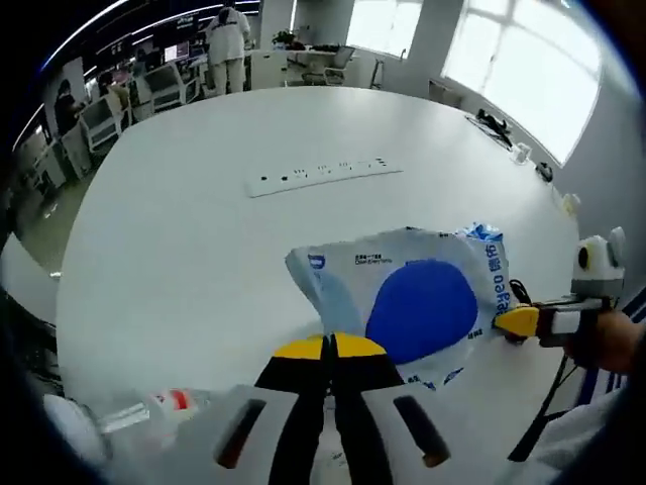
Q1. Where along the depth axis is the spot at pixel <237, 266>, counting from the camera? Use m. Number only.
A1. 0.232

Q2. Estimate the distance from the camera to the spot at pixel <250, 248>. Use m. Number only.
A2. 0.249

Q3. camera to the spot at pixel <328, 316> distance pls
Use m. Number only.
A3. 0.117

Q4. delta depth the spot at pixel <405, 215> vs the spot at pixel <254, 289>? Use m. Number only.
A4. 0.101

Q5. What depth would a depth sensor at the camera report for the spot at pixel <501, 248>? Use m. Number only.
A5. 0.166

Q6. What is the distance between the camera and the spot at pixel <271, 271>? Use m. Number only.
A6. 0.235

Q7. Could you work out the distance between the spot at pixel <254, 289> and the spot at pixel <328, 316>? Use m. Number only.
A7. 0.132

